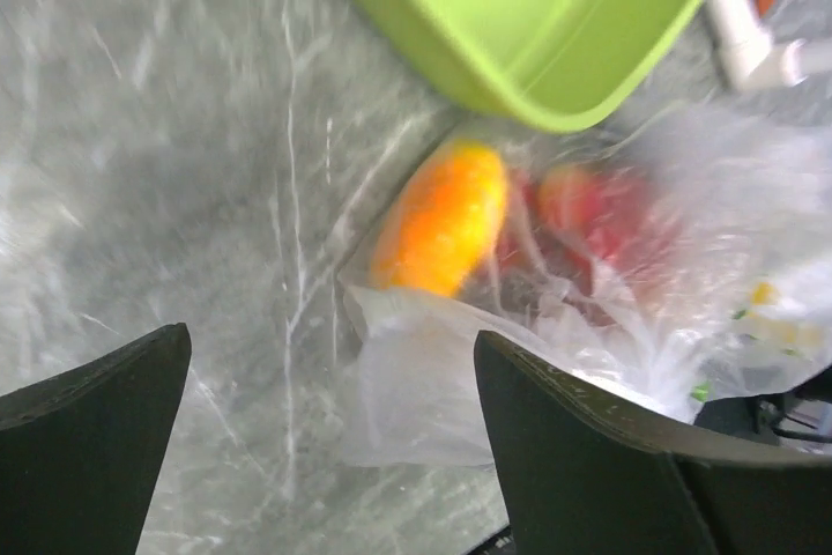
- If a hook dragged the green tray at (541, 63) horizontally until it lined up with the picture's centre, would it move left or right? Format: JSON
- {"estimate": "left"}
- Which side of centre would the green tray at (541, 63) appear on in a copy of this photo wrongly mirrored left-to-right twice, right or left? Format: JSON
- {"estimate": "right"}
